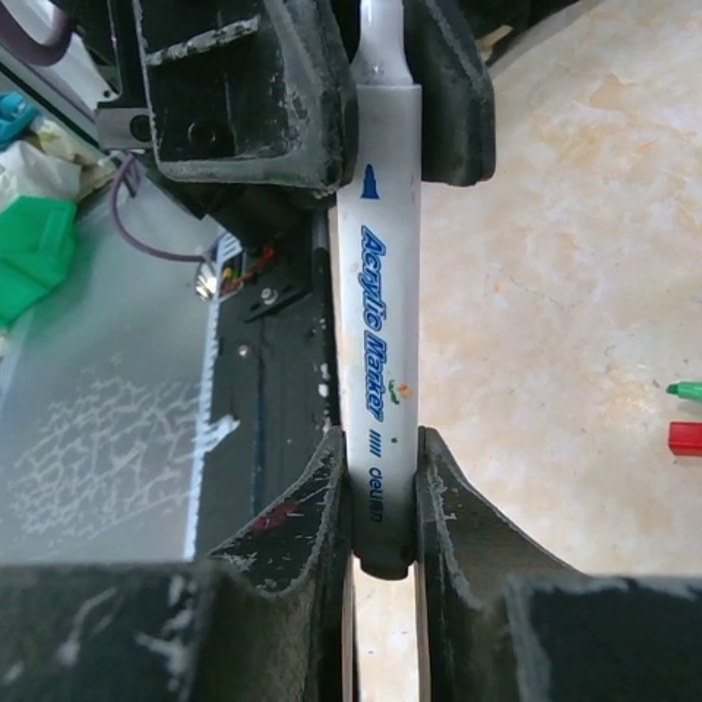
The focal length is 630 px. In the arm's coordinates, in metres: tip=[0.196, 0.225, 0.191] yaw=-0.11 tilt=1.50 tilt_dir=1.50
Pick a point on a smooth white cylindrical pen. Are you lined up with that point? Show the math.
Smooth white cylindrical pen: pixel (379, 198)
Going straight down, the gripper lands at: (607, 608)
Offset right in the picture ≈ 0.036 m (as if seen from straight overhead; perspective puts the point's pixel left of the landing spot)
Offset up in the picture ≈ 0.002 m
Picture right, in the arm's axes = (cos(yaw), sin(yaw)) = (cos(-0.11), sin(-0.11)) = (0.994, -0.110)
Picture up, in the arm's axes = (-sin(yaw), cos(yaw)) = (0.110, 0.994)
Move = offset right × picture right + offset up × picture up = 0.036 × (0.994, -0.110) + 0.002 × (0.110, 0.994) = (0.036, -0.002) m
Goal = tip + move = (0.196, 0.225) + (0.036, -0.002) = (0.232, 0.223) m
Distance to move = √(0.036² + (-0.002)²) = 0.036 m
Lined up (within 0.02 m)? 0.036 ≥ 0.02, so no
